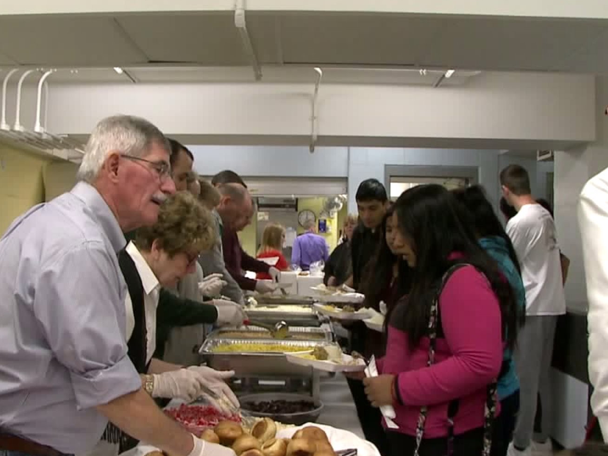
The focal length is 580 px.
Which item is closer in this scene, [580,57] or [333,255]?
[580,57]

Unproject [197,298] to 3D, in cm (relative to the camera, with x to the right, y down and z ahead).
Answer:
(-44, 29, 237)

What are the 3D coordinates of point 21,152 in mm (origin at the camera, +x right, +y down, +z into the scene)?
(-2392, -639, 4784)

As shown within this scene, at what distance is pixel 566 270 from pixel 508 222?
0.51 meters

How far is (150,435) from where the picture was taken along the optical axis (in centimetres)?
101

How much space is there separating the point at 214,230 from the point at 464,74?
112 inches

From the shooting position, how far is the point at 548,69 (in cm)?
270

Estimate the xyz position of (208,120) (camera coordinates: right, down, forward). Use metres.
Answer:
(-0.68, -0.76, 4.10)

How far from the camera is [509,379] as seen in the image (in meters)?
1.94

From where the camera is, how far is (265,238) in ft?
20.8

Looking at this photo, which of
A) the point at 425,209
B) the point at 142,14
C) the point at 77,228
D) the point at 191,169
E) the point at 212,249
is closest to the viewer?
the point at 77,228

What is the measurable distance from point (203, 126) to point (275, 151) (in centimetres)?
224

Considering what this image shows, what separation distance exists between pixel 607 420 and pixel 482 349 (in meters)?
0.33

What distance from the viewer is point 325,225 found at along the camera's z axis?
24.0 ft

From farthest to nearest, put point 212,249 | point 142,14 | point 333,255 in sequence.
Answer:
point 333,255 > point 212,249 > point 142,14

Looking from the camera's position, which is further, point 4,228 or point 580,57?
point 4,228

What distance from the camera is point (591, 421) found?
152 centimetres

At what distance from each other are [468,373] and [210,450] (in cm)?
68

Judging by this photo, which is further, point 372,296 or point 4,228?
point 4,228

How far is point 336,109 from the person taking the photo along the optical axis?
4095mm

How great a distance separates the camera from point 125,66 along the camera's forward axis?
103 inches

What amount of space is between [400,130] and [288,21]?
81.7 inches

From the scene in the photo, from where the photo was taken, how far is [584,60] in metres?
2.59
